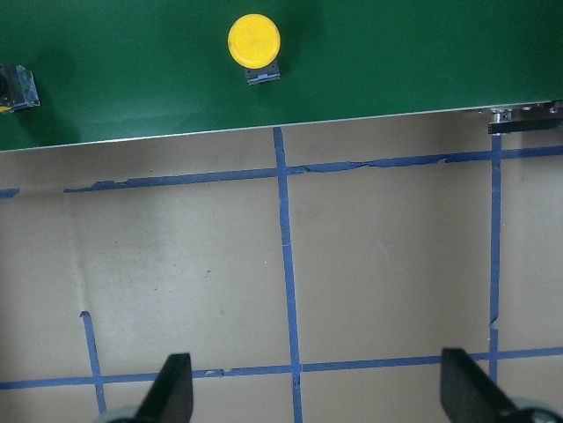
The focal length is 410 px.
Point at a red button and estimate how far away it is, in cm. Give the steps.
Location: (16, 88)
Endpoints: (20, 65), (20, 109)
Apparent size = 109 - 65 = 44 px
Real size: about 4.0 cm
Depth = focal length * real size / apparent size = 410 * 4.0 / 44 = 37.3 cm
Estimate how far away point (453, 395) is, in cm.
13.5
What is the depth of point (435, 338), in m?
0.488
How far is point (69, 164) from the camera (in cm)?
46.2
